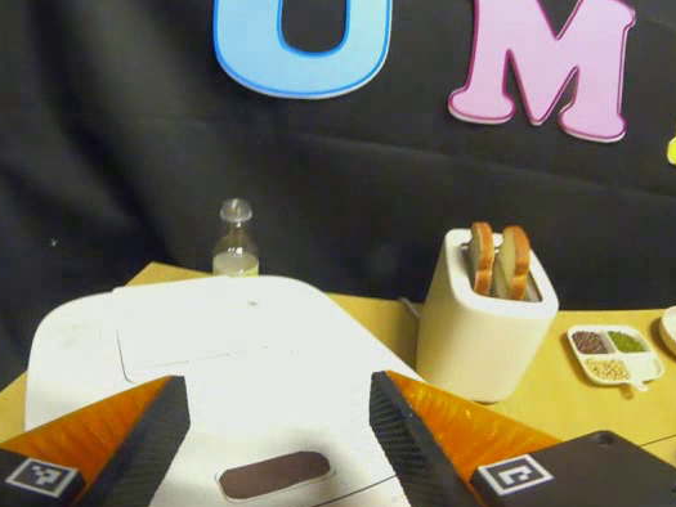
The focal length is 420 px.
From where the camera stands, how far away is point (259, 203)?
64.9 cm

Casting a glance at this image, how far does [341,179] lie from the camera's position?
63.4 centimetres

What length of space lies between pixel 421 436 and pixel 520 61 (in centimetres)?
64.8

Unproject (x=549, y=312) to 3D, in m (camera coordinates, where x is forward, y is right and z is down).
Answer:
(0.389, 0.221, 0.076)

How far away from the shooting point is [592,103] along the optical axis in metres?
0.563

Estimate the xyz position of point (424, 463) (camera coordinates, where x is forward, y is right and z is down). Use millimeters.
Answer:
(99, 26, 66)

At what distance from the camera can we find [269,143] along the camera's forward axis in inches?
23.89

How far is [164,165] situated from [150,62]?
0.199 meters

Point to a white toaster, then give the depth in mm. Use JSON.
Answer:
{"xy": [486, 327], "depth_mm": 398}

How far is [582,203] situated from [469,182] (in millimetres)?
231

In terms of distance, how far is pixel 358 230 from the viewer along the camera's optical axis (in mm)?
673

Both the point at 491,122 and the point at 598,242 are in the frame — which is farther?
the point at 598,242

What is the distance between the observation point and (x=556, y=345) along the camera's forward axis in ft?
1.843

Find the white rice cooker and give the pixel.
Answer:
(216, 353)

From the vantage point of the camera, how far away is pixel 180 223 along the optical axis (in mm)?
667

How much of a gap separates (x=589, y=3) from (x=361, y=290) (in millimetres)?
704

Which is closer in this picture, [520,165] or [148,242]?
[520,165]

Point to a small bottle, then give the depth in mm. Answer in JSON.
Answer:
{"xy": [232, 237], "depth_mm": 505}

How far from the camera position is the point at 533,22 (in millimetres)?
512

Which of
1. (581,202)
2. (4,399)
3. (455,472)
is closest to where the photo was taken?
(455,472)
